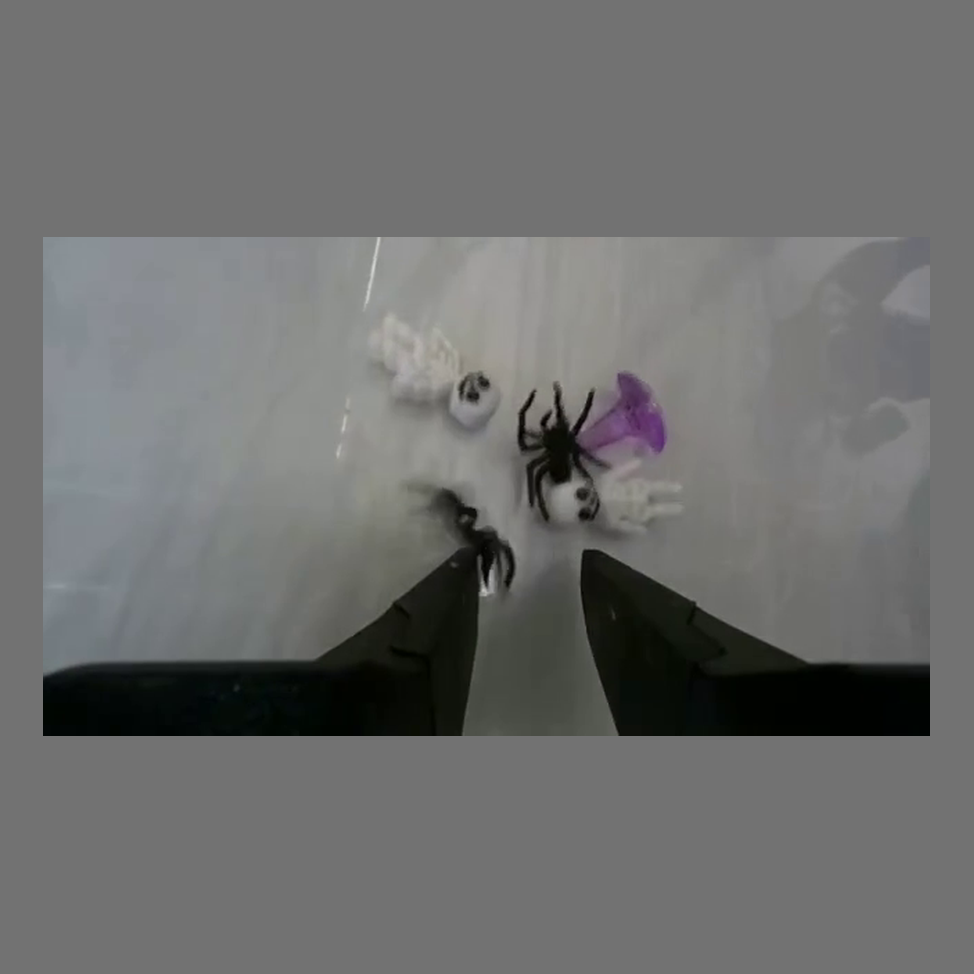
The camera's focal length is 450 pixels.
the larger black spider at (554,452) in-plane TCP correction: right 0 inches and up 1 inch
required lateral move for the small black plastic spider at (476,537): left
